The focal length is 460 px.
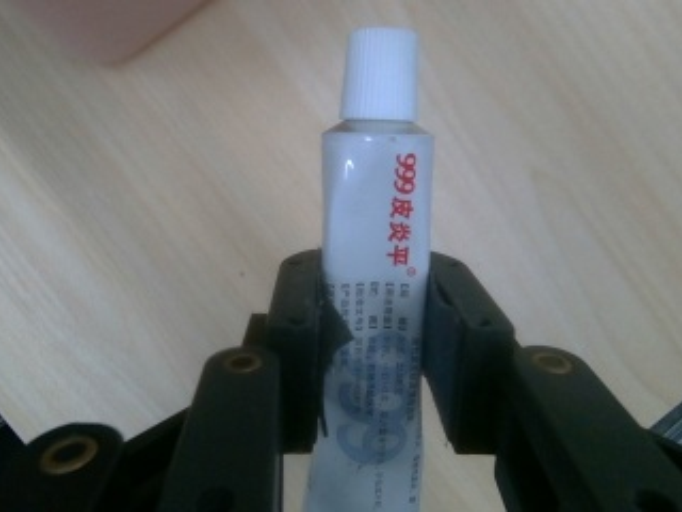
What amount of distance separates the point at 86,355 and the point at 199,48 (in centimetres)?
14.3

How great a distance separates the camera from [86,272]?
0.647 ft

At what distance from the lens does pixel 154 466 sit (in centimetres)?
6.2

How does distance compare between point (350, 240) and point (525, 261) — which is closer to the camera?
point (350, 240)

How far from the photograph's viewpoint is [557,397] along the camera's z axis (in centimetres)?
6.2

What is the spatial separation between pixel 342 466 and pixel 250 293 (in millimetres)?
122

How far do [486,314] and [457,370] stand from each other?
11 millimetres

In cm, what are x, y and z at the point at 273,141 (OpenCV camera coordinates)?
(-3.0, -5.0, 20.3)

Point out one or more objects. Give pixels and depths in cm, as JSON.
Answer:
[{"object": "white ointment tube", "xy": [376, 225], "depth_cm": 8.5}]

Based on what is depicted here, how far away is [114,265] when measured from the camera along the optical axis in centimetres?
19.8

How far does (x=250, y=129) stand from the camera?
0.201 meters

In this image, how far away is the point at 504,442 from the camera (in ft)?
0.239

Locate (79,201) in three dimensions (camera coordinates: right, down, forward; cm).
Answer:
(-11.3, -2.4, 19.6)

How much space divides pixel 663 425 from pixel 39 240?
11.68 inches

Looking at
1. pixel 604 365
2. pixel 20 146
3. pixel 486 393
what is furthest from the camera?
pixel 604 365

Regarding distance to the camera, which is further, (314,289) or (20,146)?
(20,146)

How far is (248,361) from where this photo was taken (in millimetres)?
71

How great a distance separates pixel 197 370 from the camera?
8.00 inches
